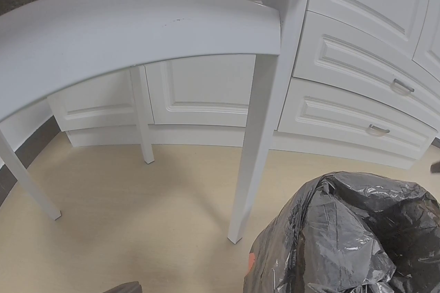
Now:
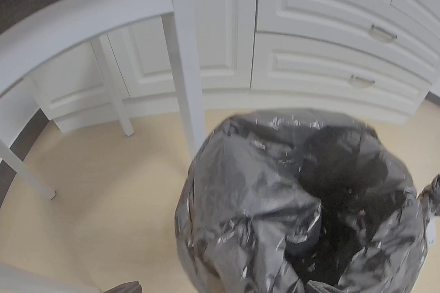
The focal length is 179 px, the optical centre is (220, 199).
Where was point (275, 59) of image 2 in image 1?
[305, 105]
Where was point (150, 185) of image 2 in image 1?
[173, 221]
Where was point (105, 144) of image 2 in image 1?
[122, 168]
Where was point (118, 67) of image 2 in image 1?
[148, 90]
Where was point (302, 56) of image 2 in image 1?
[330, 105]
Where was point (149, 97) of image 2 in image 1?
[175, 126]
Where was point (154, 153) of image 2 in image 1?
[177, 186]
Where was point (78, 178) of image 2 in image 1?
[89, 200]
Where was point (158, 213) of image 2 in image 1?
[183, 254]
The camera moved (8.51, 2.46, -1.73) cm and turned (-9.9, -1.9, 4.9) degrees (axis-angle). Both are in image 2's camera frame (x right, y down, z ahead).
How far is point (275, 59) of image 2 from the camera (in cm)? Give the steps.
Same point in image 1: (305, 105)
Lens distortion: too large to triangulate
Depth by eye ≈ 42.9 cm
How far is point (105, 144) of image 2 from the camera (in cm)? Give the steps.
Same point in image 1: (122, 168)
Lens distortion: too large to triangulate
Depth by eye ≈ 53.1 cm
